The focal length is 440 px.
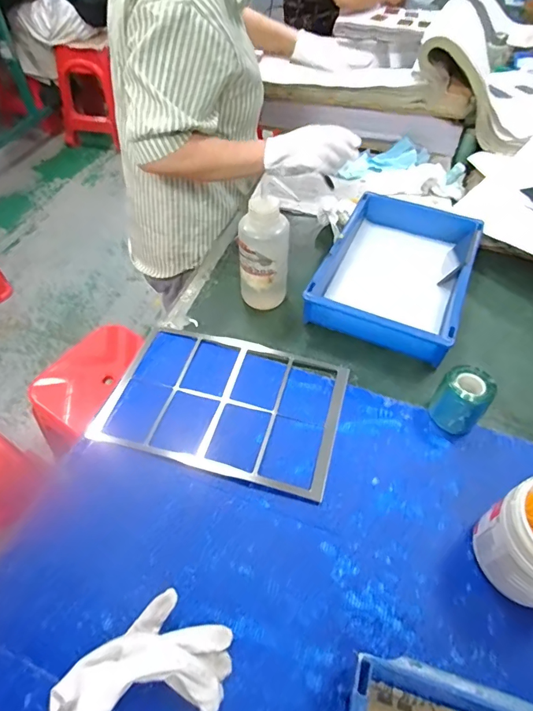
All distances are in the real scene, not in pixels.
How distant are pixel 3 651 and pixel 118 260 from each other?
1.841 meters

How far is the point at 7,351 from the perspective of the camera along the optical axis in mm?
1625

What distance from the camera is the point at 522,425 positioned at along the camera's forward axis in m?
0.556

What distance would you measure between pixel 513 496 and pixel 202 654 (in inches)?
12.57

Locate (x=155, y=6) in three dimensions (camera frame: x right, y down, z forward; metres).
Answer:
(-0.148, -0.465, 0.582)

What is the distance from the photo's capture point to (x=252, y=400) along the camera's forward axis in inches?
22.49

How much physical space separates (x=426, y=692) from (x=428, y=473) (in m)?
0.216

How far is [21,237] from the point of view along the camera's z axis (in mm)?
2090

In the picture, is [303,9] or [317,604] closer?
[317,604]

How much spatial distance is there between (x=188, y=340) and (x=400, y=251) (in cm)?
39.0

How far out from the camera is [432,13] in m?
1.543

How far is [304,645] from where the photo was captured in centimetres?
40.8

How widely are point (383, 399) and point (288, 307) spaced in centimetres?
21.6

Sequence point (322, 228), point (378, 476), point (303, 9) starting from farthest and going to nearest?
point (303, 9), point (322, 228), point (378, 476)

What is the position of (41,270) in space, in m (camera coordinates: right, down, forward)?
(-0.976, -0.367, 1.892)

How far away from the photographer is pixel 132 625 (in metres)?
0.408

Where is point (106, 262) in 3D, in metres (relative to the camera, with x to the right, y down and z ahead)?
(-0.748, -0.435, 2.036)

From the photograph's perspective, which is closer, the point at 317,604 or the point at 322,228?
the point at 317,604

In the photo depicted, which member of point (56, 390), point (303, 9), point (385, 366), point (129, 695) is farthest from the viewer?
point (303, 9)

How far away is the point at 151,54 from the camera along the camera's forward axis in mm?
605

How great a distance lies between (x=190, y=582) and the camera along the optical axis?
43.9 centimetres

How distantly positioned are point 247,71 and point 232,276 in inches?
12.85

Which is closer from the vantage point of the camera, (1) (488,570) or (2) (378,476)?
(1) (488,570)
